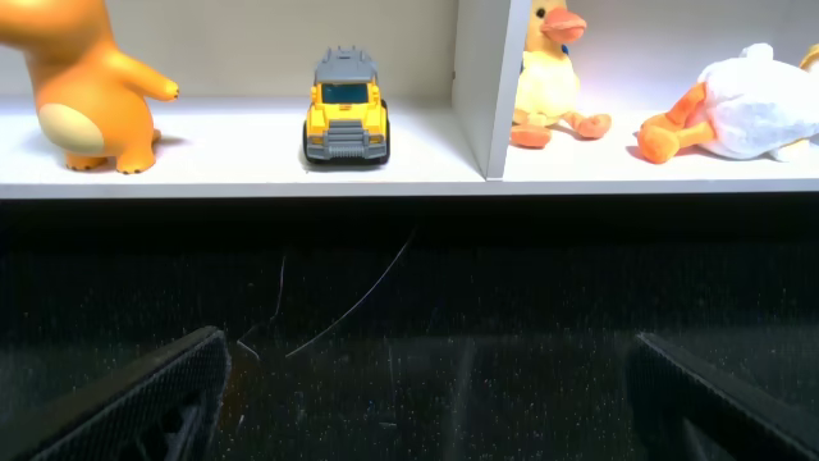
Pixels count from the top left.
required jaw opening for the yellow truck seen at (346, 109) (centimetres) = 5.2
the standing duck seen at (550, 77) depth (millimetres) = 336
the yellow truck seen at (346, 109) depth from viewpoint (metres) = 0.280
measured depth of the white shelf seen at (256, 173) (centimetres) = 29.7
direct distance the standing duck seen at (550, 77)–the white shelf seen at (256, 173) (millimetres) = 244
